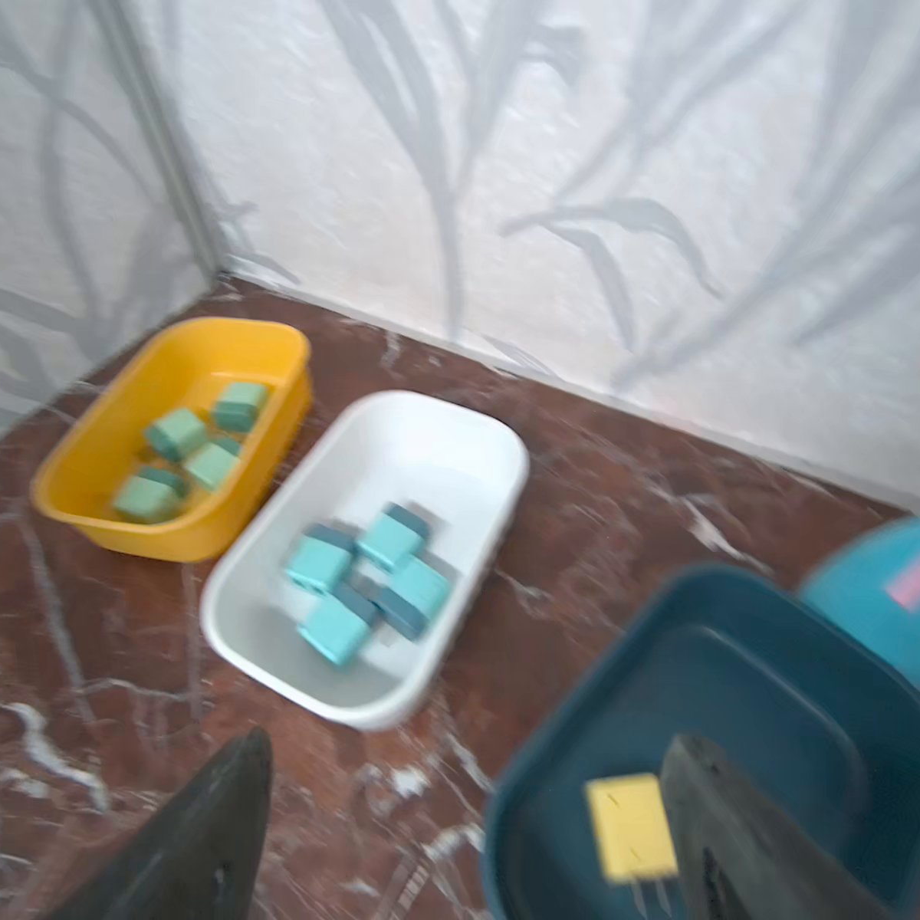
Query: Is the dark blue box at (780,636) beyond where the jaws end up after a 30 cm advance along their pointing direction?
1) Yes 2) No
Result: 2
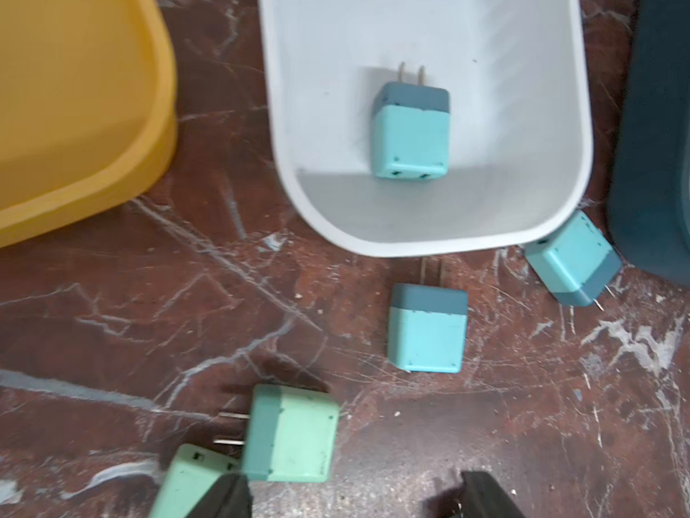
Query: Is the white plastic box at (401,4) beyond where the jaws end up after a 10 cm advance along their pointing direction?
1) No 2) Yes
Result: 2
